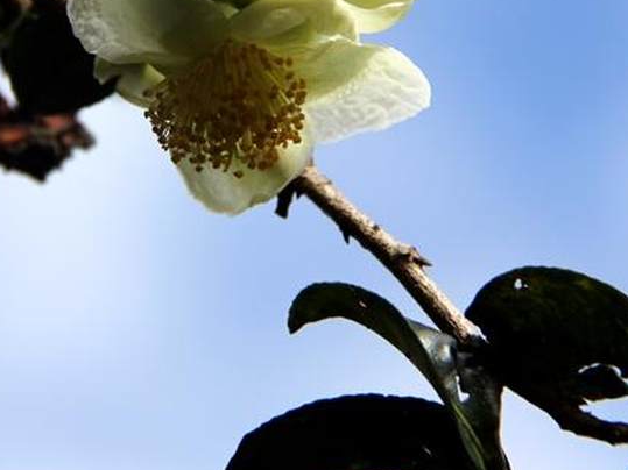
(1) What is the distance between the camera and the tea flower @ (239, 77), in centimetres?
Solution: 23.2 centimetres
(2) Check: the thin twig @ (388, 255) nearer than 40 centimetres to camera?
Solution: Yes
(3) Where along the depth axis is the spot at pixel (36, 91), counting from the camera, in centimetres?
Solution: 25.6 centimetres
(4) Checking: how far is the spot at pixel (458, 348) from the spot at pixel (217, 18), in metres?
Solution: 0.042 metres
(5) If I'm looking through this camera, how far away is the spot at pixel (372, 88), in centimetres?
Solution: 23.5 centimetres
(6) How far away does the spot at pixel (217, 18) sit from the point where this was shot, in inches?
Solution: 9.0 inches
